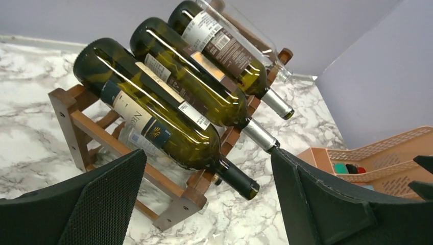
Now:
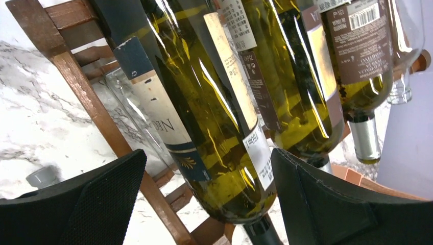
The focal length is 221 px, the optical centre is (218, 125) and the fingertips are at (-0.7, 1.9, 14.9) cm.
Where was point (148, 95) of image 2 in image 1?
[123, 104]
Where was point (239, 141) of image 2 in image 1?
[176, 109]
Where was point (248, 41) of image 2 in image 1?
[166, 73]
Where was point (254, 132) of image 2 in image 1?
[184, 104]
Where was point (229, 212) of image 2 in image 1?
[198, 158]
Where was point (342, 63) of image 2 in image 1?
[227, 67]
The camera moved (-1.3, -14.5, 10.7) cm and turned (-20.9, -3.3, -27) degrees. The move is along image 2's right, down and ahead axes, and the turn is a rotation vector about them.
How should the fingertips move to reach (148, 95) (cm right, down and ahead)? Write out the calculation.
Match in image 1: (123, 104)
Lens distortion: small
Without the rotation = (123, 104) rotated by (20.9, 3.3, 27) degrees = (167, -25)
Parallax in y = -25 − 95 = -120 px
Pixels from centre = -25 − 125 = -150 px
Depth = (focal length × move down − pixels from centre × move ahead) / parallax = (221 × (-14.5) − (-150) × 10.7) / (-120) = (-3204.5 − (-1605)) / (-120) = -1599.5 / (-120) = 13.3 cm
Right of the camera = (x − centre x) × depth / focal length = (148 − 218) × 13.3 / 221 = -4.2 cm
Down from the camera = (y − centre y) × depth / focal length = (95 − 125) × 13.3 / 221 = -1.8 cm
Offset = (right, down, depth) − fingertips = (-4.2, -1.8, 13.3) − (-0.7, 1.9, 14.9) = (-3.5, -3.7, -1.6) cm
Is that point where the fingertips would close? no
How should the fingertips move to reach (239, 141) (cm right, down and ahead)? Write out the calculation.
Match in image 1: (176, 109)
Lens distortion: small
Without the rotation = (176, 109) rotated by (20.9, 3.3, 27) degrees = (218, 8)
Parallax in y = 8 − 141 = -133 px
Pixels from centre = 8 − 125 = -117 px
Depth = (focal length × move down − pixels from centre × move ahead) / parallax = (221 × (-14.5) − (-117) × 10.7) / (-133) = (-3204.5 − (-1251.9)) / (-133) = -1952.6 / (-133) = 14.7 cm
Right of the camera = (x − centre x) × depth / focal length = (239 − 218) × 14.7 / 221 = 1.4 cm
Down from the camera = (y − centre y) × depth / focal length = (141 − 125) × 14.7 / 221 = 1.1 cm
Offset = (right, down, depth) − fingertips = (1.4, 1.1, 14.7) − (-0.7, 1.9, 14.9) = (2.1, -0.8, -0.2) cm
Is that point where the fingertips would close? maybe
